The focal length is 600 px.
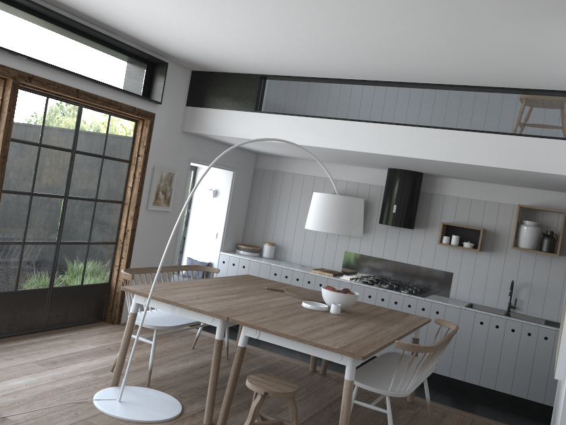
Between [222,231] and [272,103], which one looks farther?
[222,231]

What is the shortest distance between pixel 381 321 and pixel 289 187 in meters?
3.56

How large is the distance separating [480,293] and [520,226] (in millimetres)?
911

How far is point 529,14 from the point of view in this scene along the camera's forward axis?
11.4ft

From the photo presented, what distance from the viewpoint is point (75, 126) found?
5.38m

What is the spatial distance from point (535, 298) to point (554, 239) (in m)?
0.70

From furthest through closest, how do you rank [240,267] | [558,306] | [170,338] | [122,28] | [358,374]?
[240,267], [558,306], [170,338], [122,28], [358,374]

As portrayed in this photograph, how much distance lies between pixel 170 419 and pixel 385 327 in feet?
5.65

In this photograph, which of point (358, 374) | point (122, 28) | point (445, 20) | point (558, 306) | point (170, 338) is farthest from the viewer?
point (558, 306)

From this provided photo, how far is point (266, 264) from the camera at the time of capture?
7.63m

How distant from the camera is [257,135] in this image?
627 centimetres

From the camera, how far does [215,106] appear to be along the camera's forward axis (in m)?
6.50

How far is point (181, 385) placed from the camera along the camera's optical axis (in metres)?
4.73

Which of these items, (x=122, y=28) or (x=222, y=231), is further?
(x=222, y=231)

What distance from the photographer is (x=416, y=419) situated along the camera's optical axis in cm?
499

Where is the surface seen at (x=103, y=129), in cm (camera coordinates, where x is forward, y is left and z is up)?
(573, 176, 81)

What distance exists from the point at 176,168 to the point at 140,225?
0.83 meters

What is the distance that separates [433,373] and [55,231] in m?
4.28

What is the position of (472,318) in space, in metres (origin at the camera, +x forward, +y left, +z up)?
(6.60, -2.01, -1.12)

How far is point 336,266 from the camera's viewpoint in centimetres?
785

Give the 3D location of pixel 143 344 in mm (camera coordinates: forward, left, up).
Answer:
(5665, 1328, -1257)

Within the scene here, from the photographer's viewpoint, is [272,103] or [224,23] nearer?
[224,23]

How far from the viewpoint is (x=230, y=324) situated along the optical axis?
4.18 m
